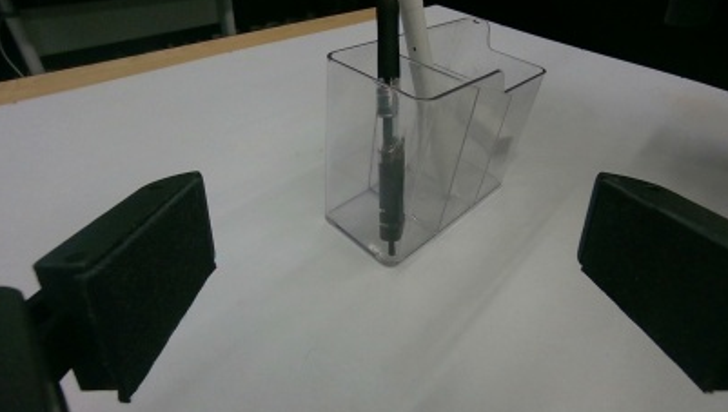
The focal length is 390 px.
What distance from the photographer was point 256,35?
0.547 m

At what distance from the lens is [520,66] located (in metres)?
0.239

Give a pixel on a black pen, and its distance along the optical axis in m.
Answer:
(387,158), 0.182 m

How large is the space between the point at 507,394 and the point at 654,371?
0.249ft

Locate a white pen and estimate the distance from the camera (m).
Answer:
(416, 29), 0.212 m

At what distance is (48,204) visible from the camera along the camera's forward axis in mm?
238

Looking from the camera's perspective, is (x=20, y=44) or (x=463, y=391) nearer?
(x=463, y=391)

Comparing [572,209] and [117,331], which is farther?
[572,209]

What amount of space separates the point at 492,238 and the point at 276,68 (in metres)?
0.298

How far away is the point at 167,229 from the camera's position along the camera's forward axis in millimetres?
74

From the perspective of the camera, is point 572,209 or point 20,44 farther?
point 20,44

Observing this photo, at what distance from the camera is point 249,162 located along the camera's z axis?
0.939 ft

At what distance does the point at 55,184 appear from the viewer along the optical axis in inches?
9.90

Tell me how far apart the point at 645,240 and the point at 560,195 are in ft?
0.784

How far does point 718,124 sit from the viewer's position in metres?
0.393

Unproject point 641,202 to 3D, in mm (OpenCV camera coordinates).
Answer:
(46, -1, 65)

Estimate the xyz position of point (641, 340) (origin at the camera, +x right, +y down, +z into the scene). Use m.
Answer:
(0.139, 0.067, 0.196)

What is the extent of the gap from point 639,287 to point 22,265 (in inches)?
10.28

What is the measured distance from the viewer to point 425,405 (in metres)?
0.164
